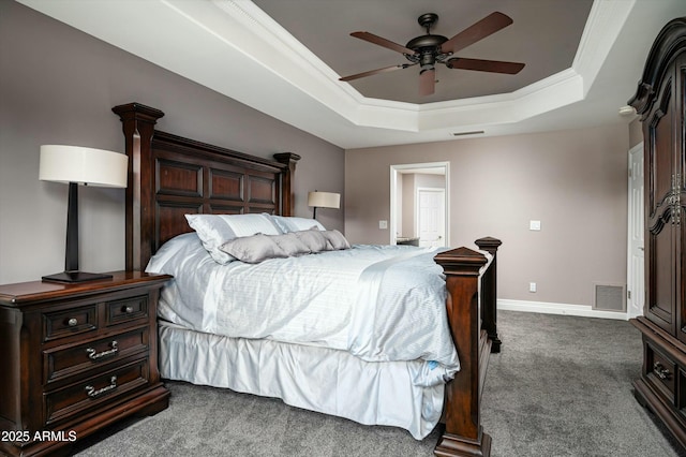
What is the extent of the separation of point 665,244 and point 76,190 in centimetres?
318

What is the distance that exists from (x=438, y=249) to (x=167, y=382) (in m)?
2.41

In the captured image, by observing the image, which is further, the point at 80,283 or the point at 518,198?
the point at 518,198

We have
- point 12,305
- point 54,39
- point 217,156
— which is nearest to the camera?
point 12,305

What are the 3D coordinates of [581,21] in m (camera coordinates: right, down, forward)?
(1.78, -1.54, 2.78)

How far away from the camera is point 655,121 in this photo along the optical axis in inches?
83.8

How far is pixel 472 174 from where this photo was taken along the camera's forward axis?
5254mm

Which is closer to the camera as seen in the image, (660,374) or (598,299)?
(660,374)

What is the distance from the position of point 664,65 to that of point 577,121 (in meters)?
2.69

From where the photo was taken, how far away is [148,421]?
6.61 feet

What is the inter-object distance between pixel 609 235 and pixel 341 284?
13.8ft

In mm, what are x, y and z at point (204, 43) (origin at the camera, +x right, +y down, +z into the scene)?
(-945, -1259, 2531)

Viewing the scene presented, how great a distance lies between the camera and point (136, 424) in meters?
1.98

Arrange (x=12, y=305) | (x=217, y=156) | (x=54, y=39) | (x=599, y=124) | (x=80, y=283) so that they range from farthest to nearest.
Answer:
1. (x=599, y=124)
2. (x=217, y=156)
3. (x=54, y=39)
4. (x=80, y=283)
5. (x=12, y=305)

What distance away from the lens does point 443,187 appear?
30.4 feet

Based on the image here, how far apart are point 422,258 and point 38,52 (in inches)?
105

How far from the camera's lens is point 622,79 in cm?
312

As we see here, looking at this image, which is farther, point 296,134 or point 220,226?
point 296,134

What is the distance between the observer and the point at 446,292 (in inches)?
69.3

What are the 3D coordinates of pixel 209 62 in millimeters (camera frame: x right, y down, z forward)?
(-1009, -1252, 2811)

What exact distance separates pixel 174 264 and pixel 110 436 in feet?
3.26

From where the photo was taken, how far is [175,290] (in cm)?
239

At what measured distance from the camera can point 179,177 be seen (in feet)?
9.59
